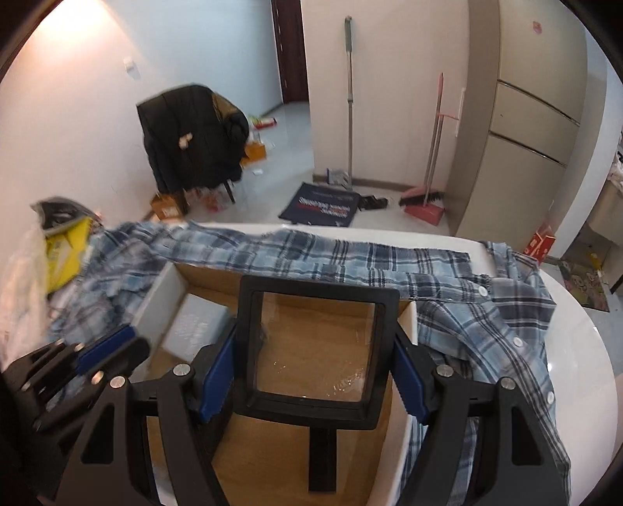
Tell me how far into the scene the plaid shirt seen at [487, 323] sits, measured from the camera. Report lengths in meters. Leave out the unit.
0.184
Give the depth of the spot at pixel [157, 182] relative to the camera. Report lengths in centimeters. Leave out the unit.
124.8
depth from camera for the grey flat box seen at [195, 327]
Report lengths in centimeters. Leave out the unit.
19.5
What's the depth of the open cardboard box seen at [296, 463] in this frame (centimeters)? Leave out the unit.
13.5
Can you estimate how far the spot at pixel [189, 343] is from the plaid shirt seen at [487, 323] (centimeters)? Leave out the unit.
28.5
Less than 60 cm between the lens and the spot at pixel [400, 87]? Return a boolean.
false
